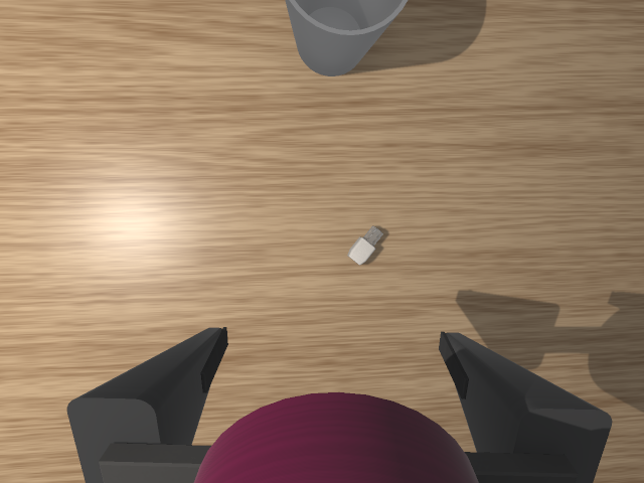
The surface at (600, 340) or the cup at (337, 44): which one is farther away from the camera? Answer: The surface at (600, 340).
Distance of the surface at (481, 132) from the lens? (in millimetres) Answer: 361 mm.
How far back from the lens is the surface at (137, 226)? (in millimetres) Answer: 339 mm.
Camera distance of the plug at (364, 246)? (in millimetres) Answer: 342 mm.
